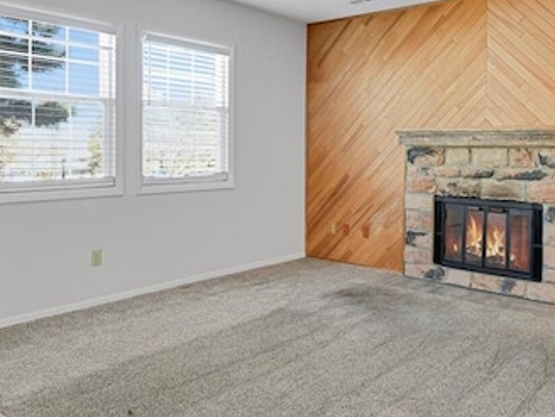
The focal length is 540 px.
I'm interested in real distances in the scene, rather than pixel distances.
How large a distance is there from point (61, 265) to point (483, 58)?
12.4 ft

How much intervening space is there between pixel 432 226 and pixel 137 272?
259cm

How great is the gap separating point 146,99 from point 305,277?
2.13 m

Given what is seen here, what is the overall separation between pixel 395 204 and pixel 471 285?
3.38 ft

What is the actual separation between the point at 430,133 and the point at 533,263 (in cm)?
138

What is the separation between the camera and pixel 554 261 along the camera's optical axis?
4.26 meters

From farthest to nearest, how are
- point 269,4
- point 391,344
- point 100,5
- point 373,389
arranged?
point 269,4 > point 100,5 > point 391,344 > point 373,389

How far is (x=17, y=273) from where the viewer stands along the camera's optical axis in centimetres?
378

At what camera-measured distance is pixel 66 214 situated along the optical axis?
400 cm

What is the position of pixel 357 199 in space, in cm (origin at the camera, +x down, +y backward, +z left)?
(-11, -555, -83)

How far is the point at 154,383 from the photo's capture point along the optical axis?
284 cm

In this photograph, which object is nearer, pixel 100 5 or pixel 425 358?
pixel 425 358

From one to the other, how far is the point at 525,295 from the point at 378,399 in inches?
91.6

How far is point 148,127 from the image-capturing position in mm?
4506

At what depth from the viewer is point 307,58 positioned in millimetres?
5842

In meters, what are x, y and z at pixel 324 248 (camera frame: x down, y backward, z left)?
(0.41, -5.89, -0.51)

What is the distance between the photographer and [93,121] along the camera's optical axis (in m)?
4.12

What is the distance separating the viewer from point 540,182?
4292 mm

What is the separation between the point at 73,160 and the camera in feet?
13.3

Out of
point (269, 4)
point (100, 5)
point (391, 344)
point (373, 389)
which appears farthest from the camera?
point (269, 4)

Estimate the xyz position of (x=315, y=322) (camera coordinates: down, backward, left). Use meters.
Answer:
(0.76, -3.79, -0.26)

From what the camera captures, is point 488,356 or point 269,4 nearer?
point 488,356

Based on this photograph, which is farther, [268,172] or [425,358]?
[268,172]
